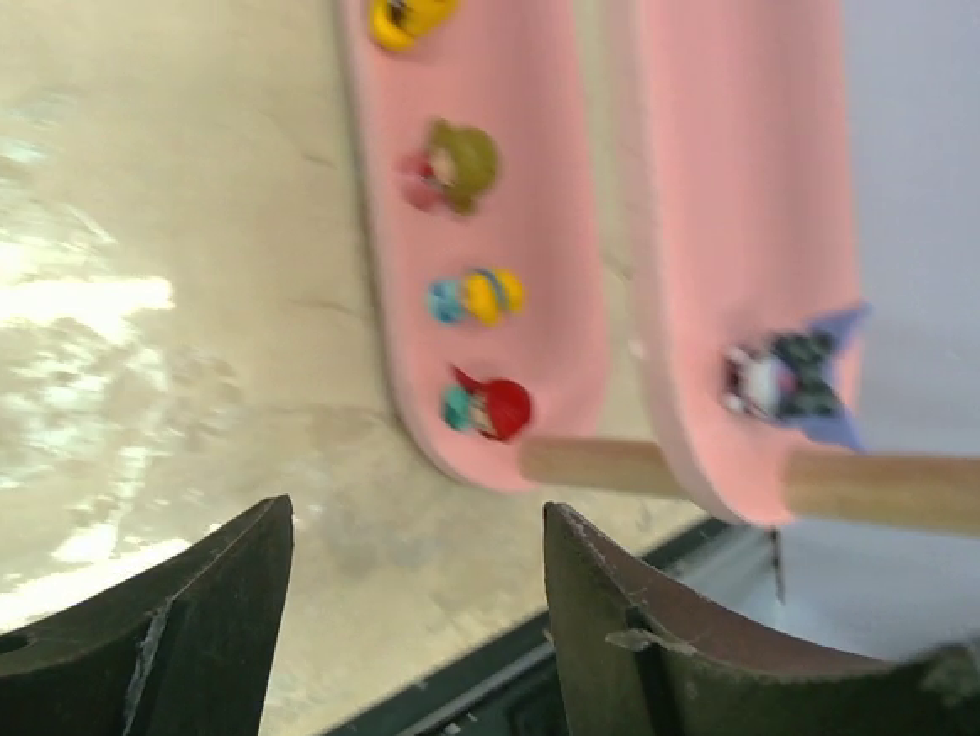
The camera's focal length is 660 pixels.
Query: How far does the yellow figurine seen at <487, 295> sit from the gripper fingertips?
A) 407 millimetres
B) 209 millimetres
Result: B
